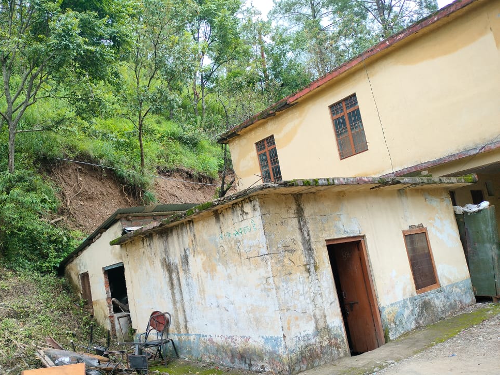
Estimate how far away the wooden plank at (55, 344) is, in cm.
821.9
